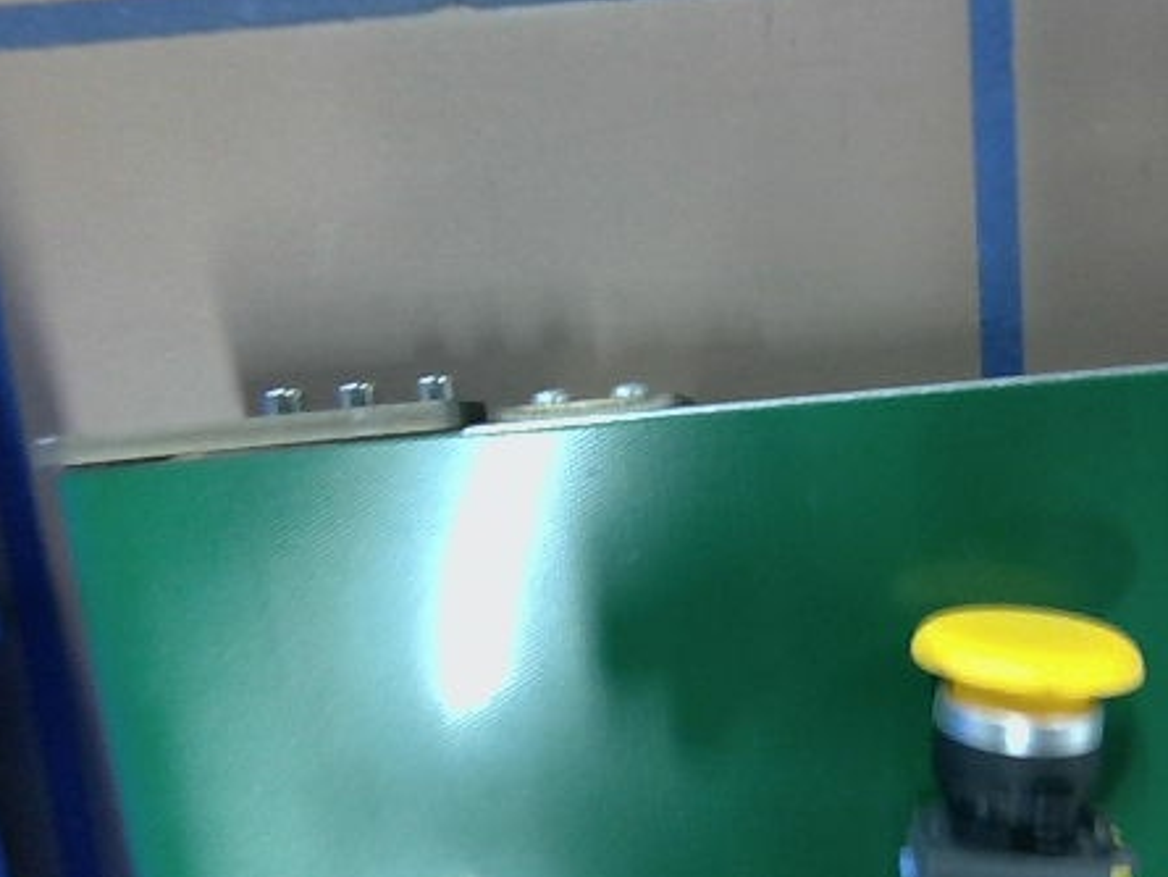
the yellow-capped button width estimate (centimetres) = 2.0
the yellow-capped button maximum length (centimetres) = 4.1
